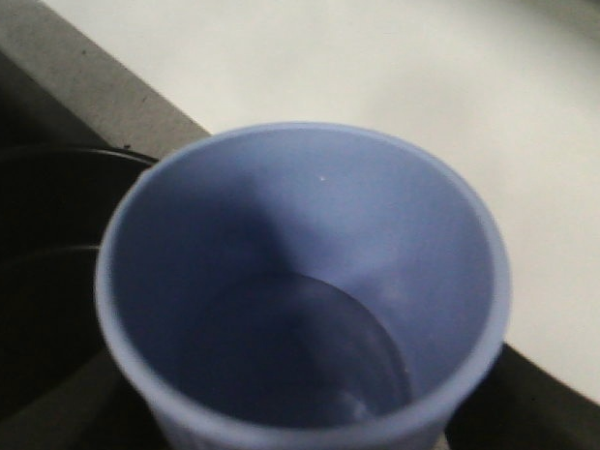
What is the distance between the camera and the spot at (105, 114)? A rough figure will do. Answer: That's 49 centimetres.
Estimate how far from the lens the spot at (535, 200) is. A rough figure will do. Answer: The spot at (535, 200) sits about 36 centimetres away.
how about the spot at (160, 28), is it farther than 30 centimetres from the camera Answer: Yes
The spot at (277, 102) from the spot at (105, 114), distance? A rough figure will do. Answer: It's about 18 centimetres.
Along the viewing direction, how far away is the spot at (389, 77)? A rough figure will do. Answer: It's 38 centimetres away.
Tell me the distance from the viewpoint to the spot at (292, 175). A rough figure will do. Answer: Roughly 12 centimetres from the viewpoint.
